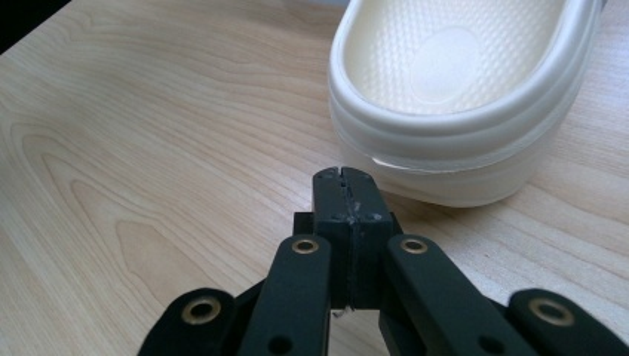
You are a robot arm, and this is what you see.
Q: Need depth of the spot at pixel [503, 169] from the camera.
a: 17.0 centimetres
b: 9.3 centimetres
c: 30.8 centimetres
d: 56.0 centimetres
A: b
Q: Give an estimate of the distance between the spot at pixel [503, 169] and the spot at pixel [451, 278].
a: 4.8 centimetres
b: 22.7 centimetres
c: 10.4 centimetres
A: a
Q: I want to know how far the spot at pixel [144, 111] is from the camera.
a: 40.2 centimetres
b: 72.2 centimetres
c: 22.4 centimetres
A: c
Q: In this image, which is closer: the spot at pixel [257, 244] or the spot at pixel [297, 272]?
a: the spot at pixel [257, 244]
b: the spot at pixel [297, 272]
A: b
Q: how far between the spot at pixel [199, 43] and the spot at pixel [257, 244]
a: 25.9 centimetres
b: 36.7 centimetres
c: 18.2 centimetres
d: 52.1 centimetres
A: c
Q: Estimate the distance between the camera and the spot at pixel [199, 43].
a: 15.2 centimetres
b: 25.2 centimetres
c: 41.8 centimetres
d: 69.4 centimetres
A: b
